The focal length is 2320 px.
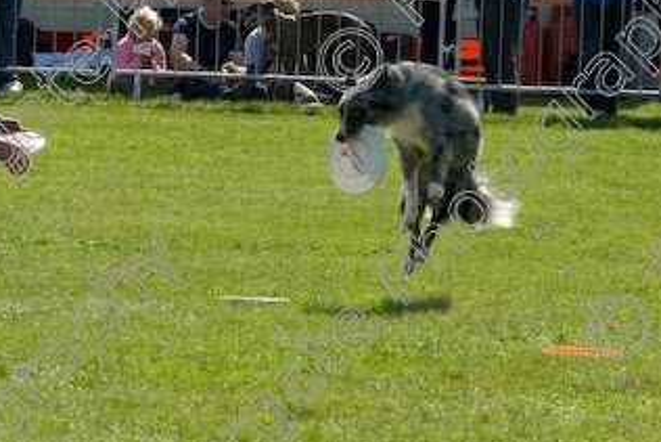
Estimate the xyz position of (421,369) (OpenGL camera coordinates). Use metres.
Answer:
(0.37, -0.60, -9.35)

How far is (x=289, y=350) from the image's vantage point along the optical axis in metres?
9.64

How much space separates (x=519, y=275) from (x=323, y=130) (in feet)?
21.4

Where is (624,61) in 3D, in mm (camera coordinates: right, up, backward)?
(2548, 1377, -20058)

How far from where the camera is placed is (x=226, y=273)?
12008 millimetres

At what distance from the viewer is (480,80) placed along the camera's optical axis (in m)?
20.1

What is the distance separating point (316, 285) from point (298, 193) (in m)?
3.67

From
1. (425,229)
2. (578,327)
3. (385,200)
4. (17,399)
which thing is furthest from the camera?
(385,200)

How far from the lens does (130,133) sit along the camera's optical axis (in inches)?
713

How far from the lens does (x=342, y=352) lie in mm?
9630

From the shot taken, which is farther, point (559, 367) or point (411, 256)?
point (411, 256)

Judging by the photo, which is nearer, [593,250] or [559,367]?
[559,367]

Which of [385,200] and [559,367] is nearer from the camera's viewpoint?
[559,367]

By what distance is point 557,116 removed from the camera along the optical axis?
19.8 m

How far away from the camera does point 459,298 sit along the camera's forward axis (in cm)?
1138

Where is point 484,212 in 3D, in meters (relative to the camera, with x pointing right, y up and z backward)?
(0.84, 0.05, -12.76)

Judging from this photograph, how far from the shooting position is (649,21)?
65.8ft

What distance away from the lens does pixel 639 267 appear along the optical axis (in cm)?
1250

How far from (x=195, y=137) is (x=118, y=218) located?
4186 millimetres

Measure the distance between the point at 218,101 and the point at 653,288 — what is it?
9.14 m

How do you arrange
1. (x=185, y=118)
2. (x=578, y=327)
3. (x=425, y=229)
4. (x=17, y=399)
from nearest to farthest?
(x=17, y=399)
(x=578, y=327)
(x=425, y=229)
(x=185, y=118)

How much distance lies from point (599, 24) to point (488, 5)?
3.24ft

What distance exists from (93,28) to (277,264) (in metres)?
10.2
